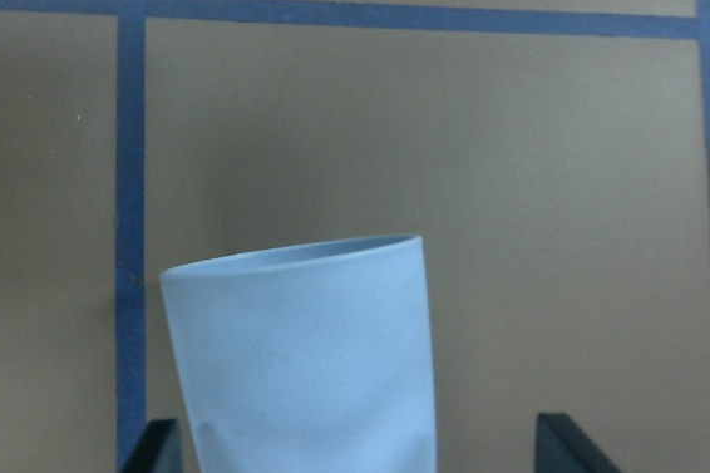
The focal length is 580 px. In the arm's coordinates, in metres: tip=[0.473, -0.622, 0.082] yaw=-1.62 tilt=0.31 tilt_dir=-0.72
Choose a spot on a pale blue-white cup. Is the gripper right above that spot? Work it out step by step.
Pale blue-white cup: pixel (301, 343)
Where the gripper would land: (328, 408)
Gap right in the picture ≈ -0.009 m
Gap up in the picture ≈ 0.023 m
Picture right, in the arm's axes = (cos(yaw), sin(yaw)) = (cos(-1.62), sin(-1.62)) = (-0.049, -0.999)
Picture up, in the arm's axes = (-sin(yaw), cos(yaw)) = (0.999, -0.049)
Move = gap right × picture right + gap up × picture up = -0.009 × (-0.049, -0.999) + 0.023 × (0.999, -0.049) = (0.023, 0.008) m
Target = tip + move = (0.473, -0.622) + (0.023, 0.008) = (0.496, -0.614) m
Length of the move = √(0.023² + 0.008²) = 0.024 m
Lined up (within 0.02 m)? 0.024 ≥ 0.02, so no
